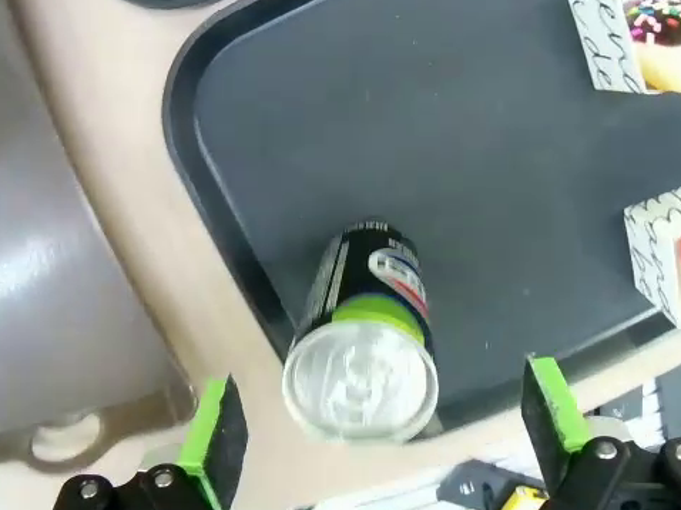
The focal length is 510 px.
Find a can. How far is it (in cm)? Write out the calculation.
Position in the image: (361, 378)
Opposite edges: (297, 330), (429, 330)
Size in the image = 429 − 297 = 132 px
Real size ≈ 4.6 cm
Depth = focal length × real size / size in the image = 510 × 4.6 / 132 = 17.8 cm
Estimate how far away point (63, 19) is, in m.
0.230
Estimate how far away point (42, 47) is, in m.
0.234
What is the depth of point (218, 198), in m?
0.261
